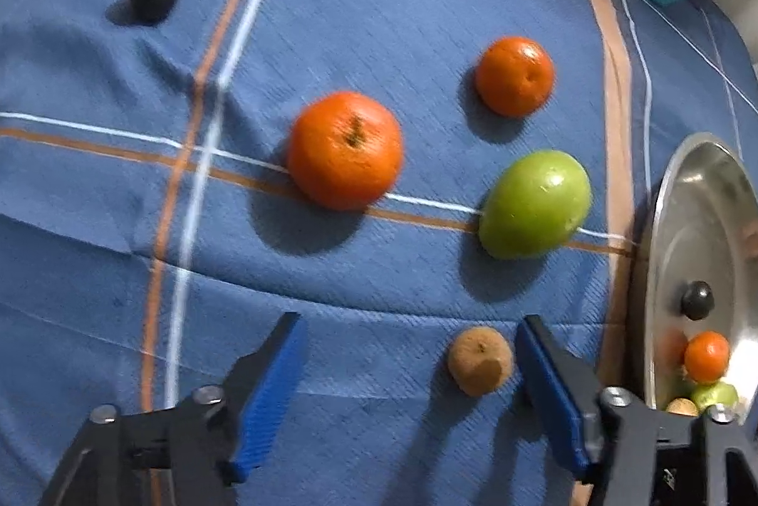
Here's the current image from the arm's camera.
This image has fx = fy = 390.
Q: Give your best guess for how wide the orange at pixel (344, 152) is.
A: Approximately 3.7cm.
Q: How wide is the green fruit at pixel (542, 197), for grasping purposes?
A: Approximately 3.5cm.
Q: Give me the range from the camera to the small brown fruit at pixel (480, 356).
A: Approximately 13.2cm.
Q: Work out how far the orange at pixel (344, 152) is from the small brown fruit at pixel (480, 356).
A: Approximately 8.6cm.
